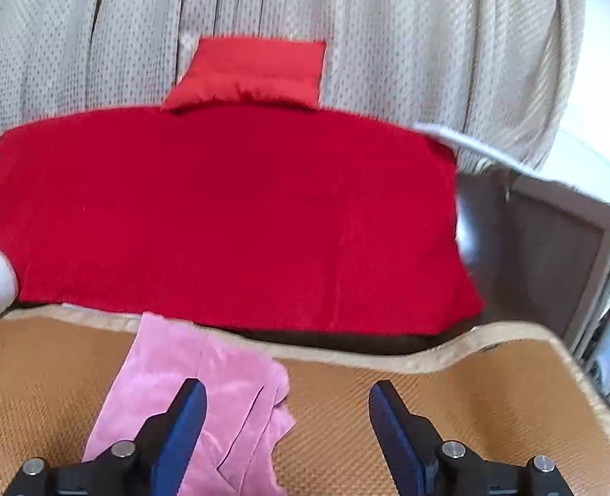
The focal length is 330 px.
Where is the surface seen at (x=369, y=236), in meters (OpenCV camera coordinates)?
(0.143, -0.028, 0.728)

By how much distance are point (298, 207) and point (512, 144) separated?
101.4 centimetres

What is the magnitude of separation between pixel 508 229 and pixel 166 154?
0.98 meters

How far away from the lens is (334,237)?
0.71 m

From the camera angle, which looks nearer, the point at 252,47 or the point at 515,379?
the point at 515,379

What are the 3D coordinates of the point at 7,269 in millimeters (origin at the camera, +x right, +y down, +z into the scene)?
(-714, 19, 549)

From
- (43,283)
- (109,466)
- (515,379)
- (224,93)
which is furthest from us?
(224,93)

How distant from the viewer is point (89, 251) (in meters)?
0.66

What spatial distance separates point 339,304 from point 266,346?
173mm

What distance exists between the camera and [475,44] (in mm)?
911

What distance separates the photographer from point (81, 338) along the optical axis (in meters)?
0.51

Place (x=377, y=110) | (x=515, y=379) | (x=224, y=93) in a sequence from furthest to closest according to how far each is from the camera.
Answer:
(x=377, y=110), (x=224, y=93), (x=515, y=379)

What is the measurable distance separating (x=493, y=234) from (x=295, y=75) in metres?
0.73

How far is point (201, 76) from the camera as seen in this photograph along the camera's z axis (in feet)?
2.65

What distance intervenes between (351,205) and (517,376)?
1.651ft

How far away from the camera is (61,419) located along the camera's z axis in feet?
1.07

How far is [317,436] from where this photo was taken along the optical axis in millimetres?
398

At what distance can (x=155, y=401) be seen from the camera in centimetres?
32.5

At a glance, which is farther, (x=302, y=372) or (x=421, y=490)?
(x=302, y=372)

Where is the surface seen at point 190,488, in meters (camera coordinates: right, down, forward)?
(-0.106, 0.223, 0.234)

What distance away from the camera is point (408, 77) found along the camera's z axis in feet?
3.09

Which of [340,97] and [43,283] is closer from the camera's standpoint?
[43,283]

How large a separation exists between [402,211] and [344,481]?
60.5cm
